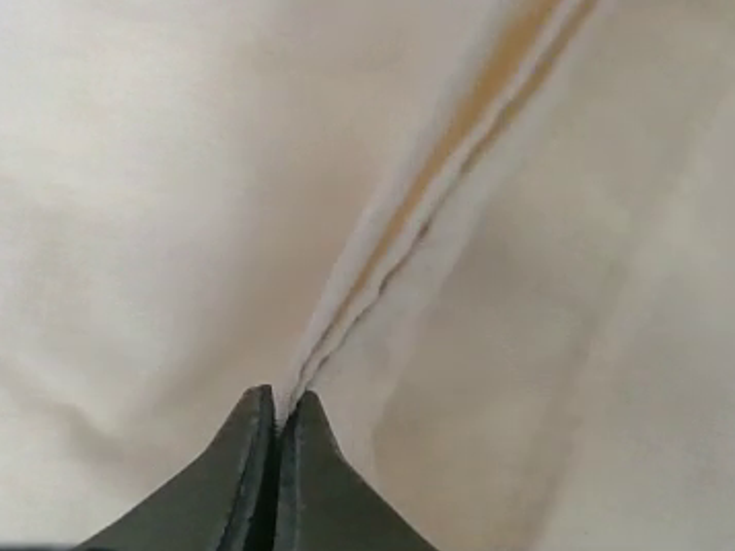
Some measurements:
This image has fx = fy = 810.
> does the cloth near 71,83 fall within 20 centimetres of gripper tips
yes
